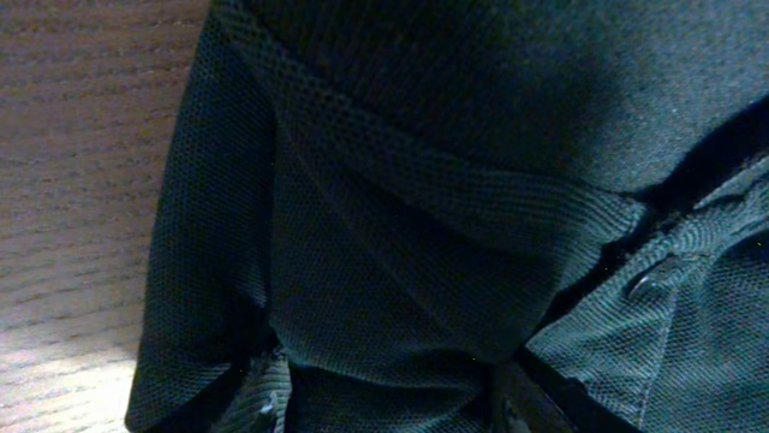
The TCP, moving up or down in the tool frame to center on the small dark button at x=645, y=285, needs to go 20 millimetres up.
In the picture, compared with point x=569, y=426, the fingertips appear higher.
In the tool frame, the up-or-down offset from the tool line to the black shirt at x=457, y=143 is 54 millimetres up.
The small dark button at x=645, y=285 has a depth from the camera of 86 millimetres.
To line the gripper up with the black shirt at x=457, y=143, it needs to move 13 millimetres to the right.
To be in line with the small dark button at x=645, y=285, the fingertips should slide 59 millimetres to the right.
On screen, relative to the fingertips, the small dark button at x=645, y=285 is higher.
